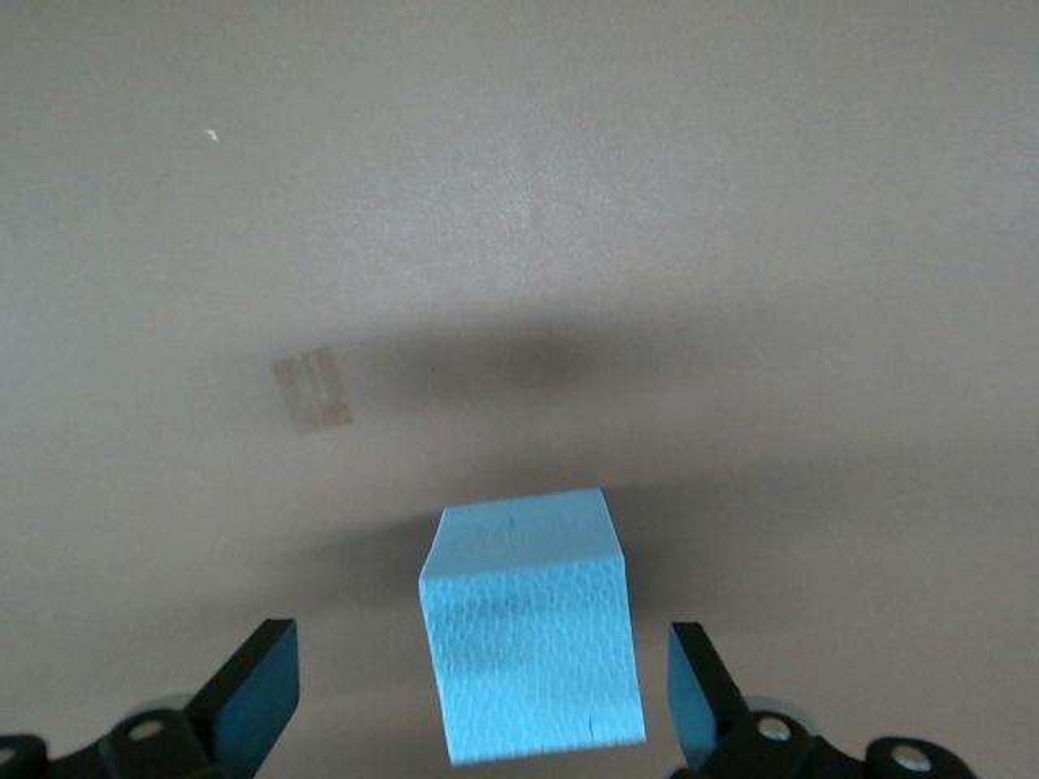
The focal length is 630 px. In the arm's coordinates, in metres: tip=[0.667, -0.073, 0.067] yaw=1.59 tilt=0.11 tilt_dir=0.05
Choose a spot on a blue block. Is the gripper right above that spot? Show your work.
Blue block: pixel (521, 583)
Going straight down, the gripper lands at: (489, 594)
Error right in the picture ≈ 0.010 m
Error up in the picture ≈ 0.003 m
Picture right, in the arm's axes = (cos(yaw), sin(yaw)) = (cos(1.59), sin(1.59)) = (-0.019, 1.000)
Picture up, in the arm's axes = (-sin(yaw), cos(yaw)) = (-1.000, -0.019)
Move = error right * picture right + error up * picture up = 0.010 * (-0.019, 1.000) + 0.003 * (-1.000, -0.019) = (-0.003, 0.010) m
Target = tip + move = (0.667, -0.073) + (-0.003, 0.010) = (0.664, -0.063) m
Length of the move = sqrt((-0.003)^2 + 0.010^2) = 0.010 m
Lined up (within 0.02 m)? 0.010 < 0.02, so yes
